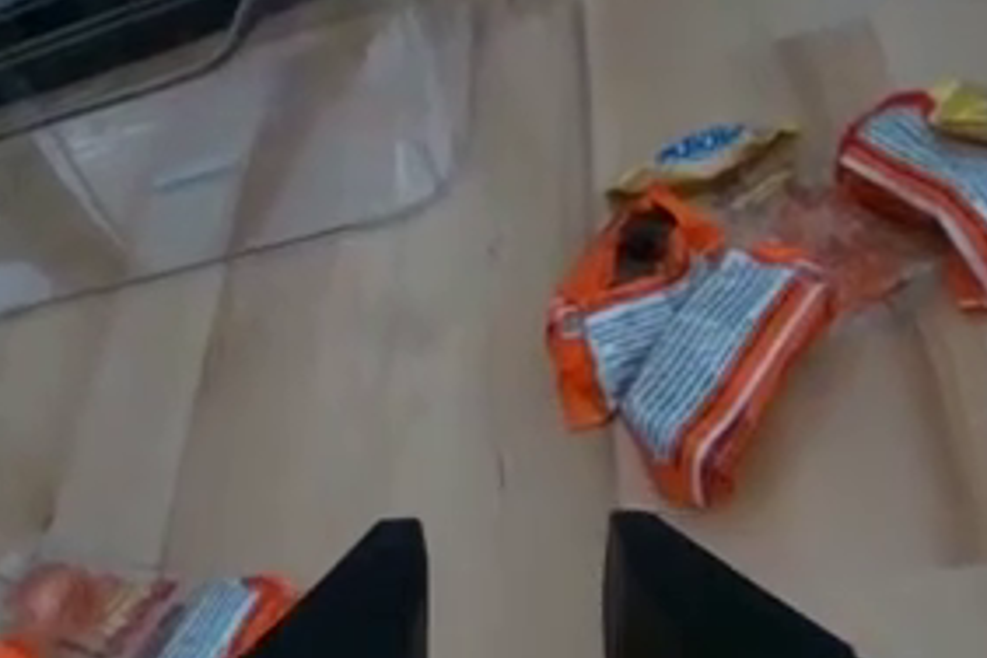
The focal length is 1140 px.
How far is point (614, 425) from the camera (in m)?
0.305
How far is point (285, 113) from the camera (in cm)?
36.7
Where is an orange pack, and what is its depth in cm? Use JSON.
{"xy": [659, 236], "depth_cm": 31.2}
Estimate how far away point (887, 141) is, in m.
0.303
